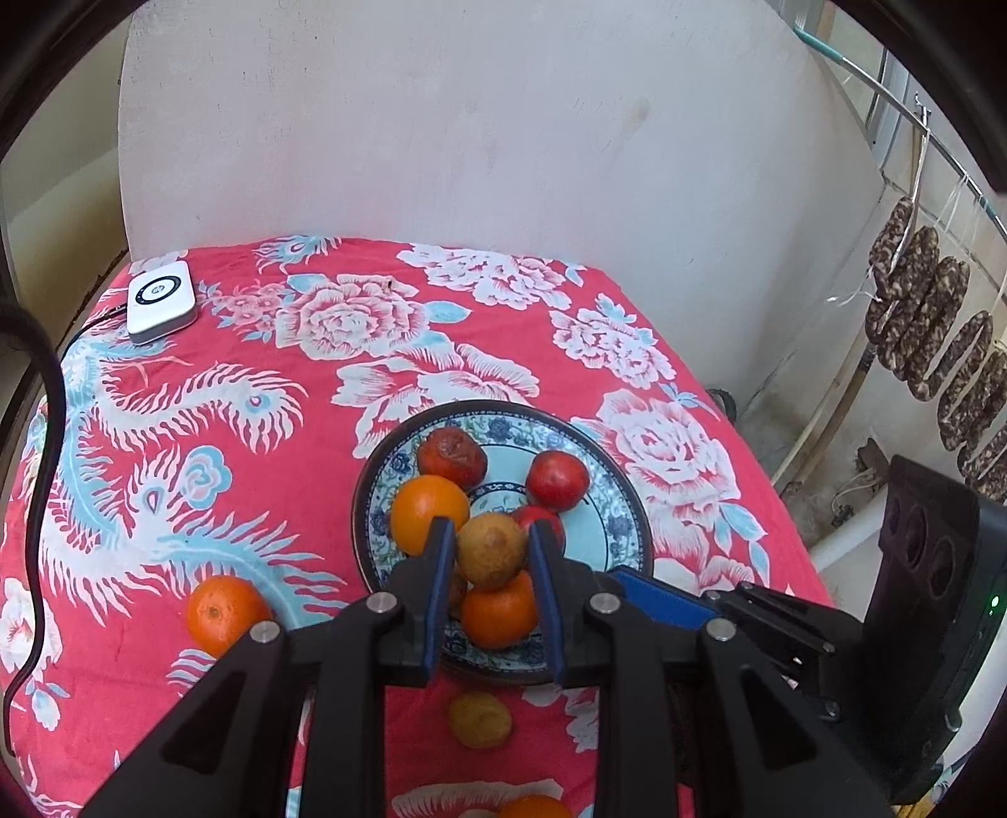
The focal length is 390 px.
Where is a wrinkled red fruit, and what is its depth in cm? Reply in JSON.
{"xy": [452, 455], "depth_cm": 16.8}
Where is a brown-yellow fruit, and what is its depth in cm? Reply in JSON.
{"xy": [491, 549], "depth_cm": 12.2}
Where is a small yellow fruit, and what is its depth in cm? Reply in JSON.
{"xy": [480, 719], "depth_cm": 11.0}
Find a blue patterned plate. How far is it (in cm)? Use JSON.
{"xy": [620, 498], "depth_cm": 20.4}
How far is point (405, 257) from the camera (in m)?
0.338
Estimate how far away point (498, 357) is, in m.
0.275
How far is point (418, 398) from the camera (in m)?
0.228
